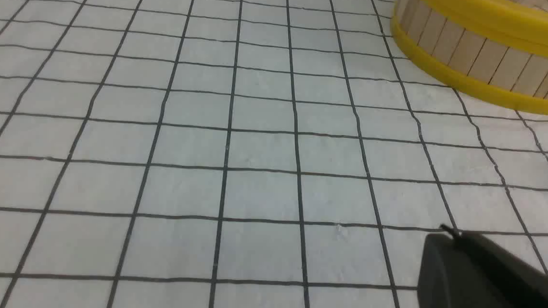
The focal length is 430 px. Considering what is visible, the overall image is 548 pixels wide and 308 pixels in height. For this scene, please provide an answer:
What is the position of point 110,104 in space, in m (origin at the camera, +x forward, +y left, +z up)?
(0.301, 0.111, 0.034)

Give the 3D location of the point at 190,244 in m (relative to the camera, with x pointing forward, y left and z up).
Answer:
(0.231, 0.044, -0.048)

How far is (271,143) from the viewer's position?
293 millimetres

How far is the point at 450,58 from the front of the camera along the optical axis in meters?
0.359

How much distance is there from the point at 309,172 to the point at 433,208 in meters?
0.081

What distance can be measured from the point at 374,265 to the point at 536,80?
8.61 inches

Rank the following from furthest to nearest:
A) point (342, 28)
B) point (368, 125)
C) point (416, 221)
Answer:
point (342, 28) → point (368, 125) → point (416, 221)

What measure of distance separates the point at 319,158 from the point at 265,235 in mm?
73

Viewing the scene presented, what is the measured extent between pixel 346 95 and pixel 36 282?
24.1 centimetres

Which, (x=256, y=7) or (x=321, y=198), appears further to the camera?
(x=256, y=7)

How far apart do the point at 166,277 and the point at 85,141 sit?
0.362ft

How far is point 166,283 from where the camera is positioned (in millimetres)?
214

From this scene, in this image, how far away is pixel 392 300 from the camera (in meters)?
0.222

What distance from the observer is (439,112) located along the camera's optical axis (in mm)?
342

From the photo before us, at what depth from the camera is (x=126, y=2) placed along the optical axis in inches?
15.78

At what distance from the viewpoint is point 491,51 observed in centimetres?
33.7

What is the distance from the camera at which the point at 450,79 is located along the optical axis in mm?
366

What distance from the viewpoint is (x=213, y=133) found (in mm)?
293

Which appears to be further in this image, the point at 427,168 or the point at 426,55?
the point at 426,55

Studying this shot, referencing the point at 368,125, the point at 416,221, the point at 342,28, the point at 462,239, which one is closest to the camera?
the point at 462,239

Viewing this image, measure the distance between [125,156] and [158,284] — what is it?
91 mm

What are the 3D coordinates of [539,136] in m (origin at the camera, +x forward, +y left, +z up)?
(0.336, -0.207, 0.014)

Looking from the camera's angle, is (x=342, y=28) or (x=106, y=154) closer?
(x=106, y=154)
